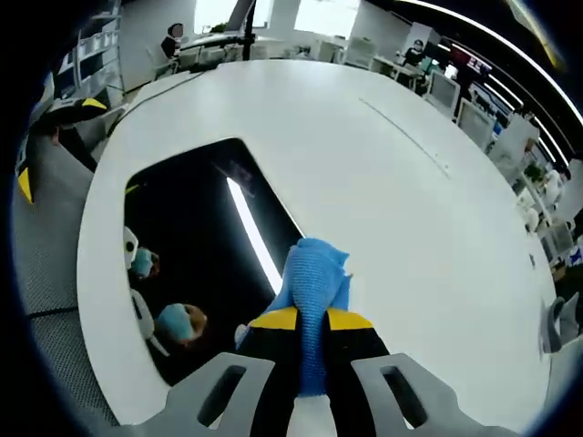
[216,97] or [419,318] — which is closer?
[419,318]

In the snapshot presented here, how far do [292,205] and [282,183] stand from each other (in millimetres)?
29

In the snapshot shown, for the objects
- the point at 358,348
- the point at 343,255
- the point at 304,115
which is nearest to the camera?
the point at 358,348

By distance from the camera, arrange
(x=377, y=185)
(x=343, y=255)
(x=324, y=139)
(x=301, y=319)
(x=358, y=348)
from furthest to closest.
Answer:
(x=324, y=139), (x=377, y=185), (x=343, y=255), (x=301, y=319), (x=358, y=348)

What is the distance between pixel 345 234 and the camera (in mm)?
170

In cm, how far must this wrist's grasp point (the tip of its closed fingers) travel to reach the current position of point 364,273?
4.8

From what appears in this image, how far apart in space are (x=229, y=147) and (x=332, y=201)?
0.135 meters

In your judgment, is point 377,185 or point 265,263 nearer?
point 265,263

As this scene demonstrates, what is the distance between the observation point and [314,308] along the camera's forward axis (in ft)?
0.326

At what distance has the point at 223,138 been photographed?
8.34 inches

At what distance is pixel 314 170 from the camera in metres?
0.206

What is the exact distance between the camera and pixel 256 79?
361mm

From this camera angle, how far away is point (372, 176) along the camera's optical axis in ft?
0.727

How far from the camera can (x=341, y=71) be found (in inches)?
22.50

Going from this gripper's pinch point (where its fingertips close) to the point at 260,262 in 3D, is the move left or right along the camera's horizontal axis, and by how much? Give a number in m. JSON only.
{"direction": "left", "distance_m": 0.043}

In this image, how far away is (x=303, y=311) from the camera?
0.098m

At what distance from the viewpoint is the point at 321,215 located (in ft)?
0.576

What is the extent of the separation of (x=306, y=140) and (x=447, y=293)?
251 millimetres

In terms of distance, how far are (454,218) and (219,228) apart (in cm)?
29.5

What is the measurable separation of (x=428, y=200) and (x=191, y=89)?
518 mm

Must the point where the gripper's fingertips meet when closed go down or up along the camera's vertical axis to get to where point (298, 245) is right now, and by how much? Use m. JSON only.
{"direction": "up", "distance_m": 0.041}

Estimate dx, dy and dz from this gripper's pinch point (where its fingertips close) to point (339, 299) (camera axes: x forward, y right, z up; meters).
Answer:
(-0.016, 0.010, 0.009)

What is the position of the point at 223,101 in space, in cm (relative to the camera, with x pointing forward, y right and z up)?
(27.5, -14.7, 22.2)

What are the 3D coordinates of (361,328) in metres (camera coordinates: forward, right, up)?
(0.076, 0.026, -0.048)

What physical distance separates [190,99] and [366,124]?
34.7 cm

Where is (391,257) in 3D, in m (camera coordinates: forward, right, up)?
(0.165, 0.081, -0.031)

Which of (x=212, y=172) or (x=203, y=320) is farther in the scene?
(x=212, y=172)
